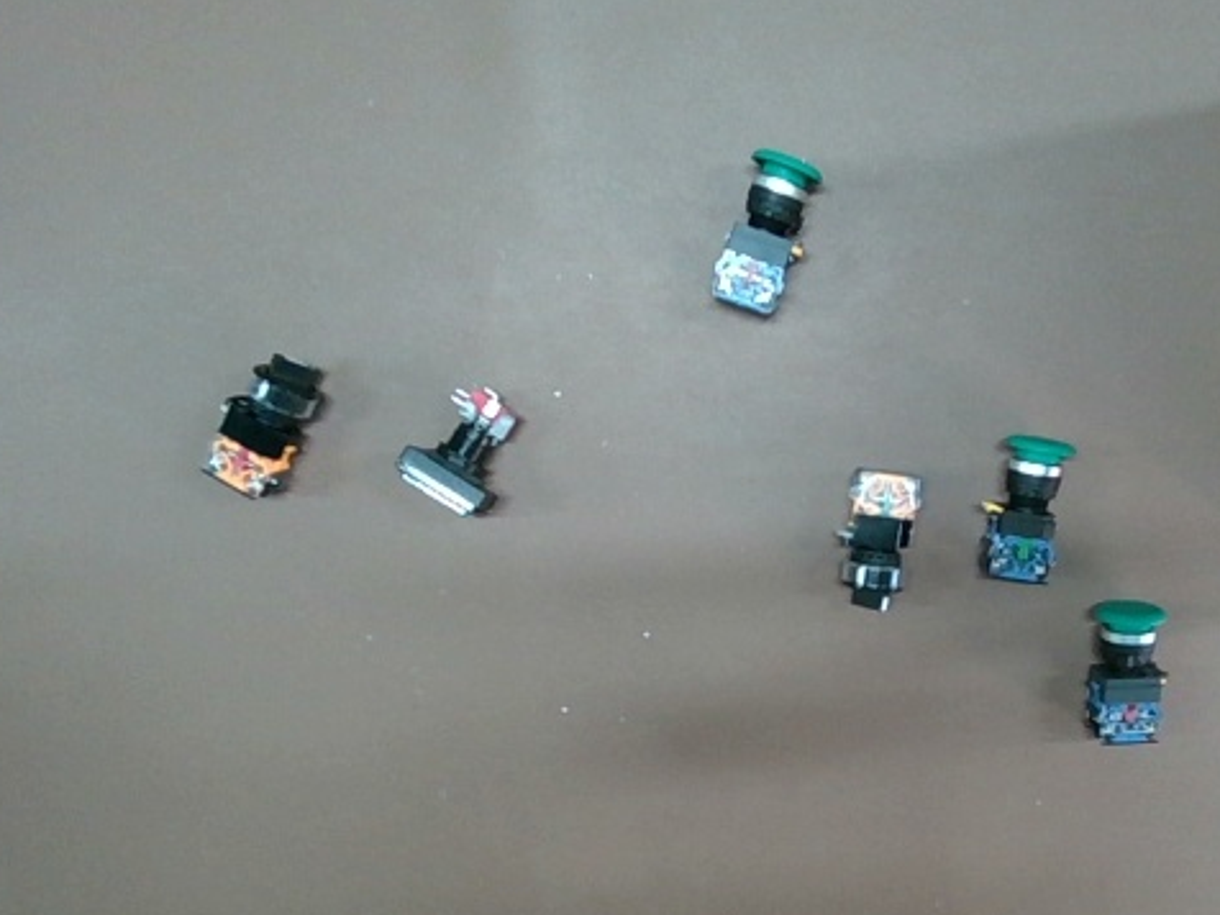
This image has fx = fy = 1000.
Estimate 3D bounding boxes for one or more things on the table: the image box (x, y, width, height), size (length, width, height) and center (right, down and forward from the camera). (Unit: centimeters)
- small bottle with green cap: [713, 149, 110, 166], [7.8, 3.7, 3.0], [8.4, -11.5, 54.0] cm
- small bottle with black cap: [202, 354, 121, 143], [7.8, 4.0, 3.4], [-18.6, -1.6, 58.4] cm
- small bottle with green cap: [982, 436, 94, 148], [7.9, 3.7, 2.7], [22.7, 2.6, 52.8] cm
- small bottle with green cap: [1084, 600, 82, 146], [7.9, 3.8, 2.9], [29.0, 12.0, 52.3] cm

